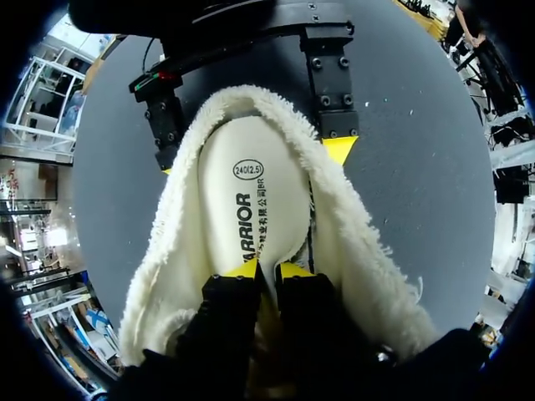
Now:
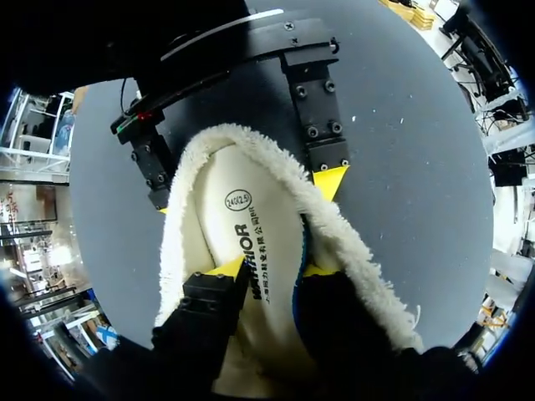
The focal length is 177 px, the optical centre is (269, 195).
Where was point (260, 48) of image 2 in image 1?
[284, 20]
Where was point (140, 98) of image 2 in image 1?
[163, 60]
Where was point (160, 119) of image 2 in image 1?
[179, 84]
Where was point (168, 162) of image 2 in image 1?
[180, 124]
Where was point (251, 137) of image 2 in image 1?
[269, 97]
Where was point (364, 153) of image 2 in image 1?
[373, 136]
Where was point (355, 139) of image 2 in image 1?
[367, 124]
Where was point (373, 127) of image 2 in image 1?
[383, 113]
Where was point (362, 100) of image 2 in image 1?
[374, 88]
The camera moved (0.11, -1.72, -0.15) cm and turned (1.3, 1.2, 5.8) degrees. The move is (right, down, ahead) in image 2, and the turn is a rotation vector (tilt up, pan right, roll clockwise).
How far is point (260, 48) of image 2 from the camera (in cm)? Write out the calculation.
In image 1: (284, 20)
Lens distortion: too large to triangulate
Depth ≈ 5.1 cm
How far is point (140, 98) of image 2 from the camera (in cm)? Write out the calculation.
In image 1: (163, 60)
Lens distortion: too large to triangulate
Depth ≈ 6.9 cm
